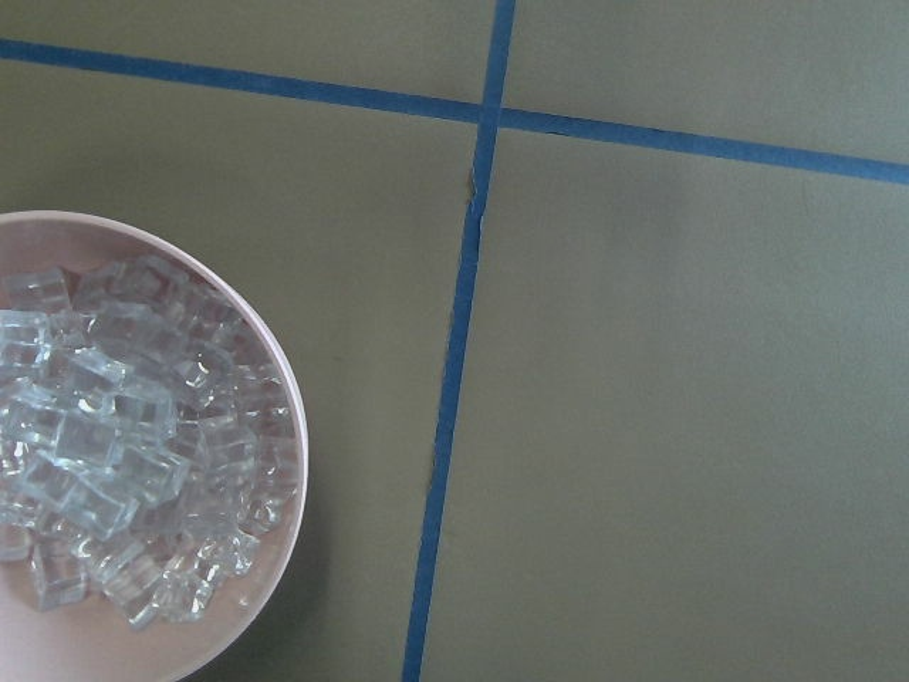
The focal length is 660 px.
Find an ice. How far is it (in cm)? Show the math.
Pixel: (30, 290)
Edges: (9, 297), (66, 287)
Apparent size = sqrt((66 - 9)^2 + (297 - 287)^2) = 58 px
Physical size ≈ 2.5 cm
Depth = focal length * physical size / apparent size = 660 * 2.5 / 58 = 28.4 cm
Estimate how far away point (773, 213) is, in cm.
35.1
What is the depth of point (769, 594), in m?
0.365
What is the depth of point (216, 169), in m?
0.350
